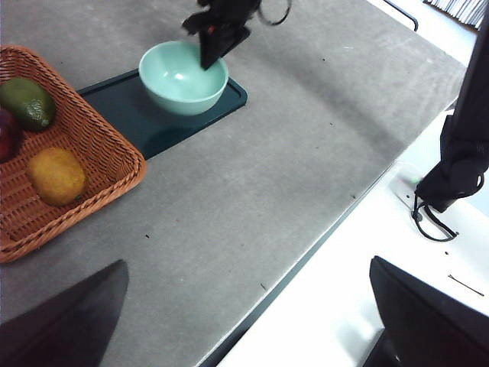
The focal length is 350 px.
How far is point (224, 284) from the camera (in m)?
0.422
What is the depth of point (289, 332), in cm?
40.5
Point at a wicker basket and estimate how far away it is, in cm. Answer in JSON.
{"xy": [114, 166], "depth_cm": 44.4}
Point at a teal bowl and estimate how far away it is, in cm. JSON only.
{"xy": [184, 88], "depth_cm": 55.4}
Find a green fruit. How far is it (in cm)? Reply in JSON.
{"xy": [31, 105], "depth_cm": 44.0}
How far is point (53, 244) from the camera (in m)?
0.402
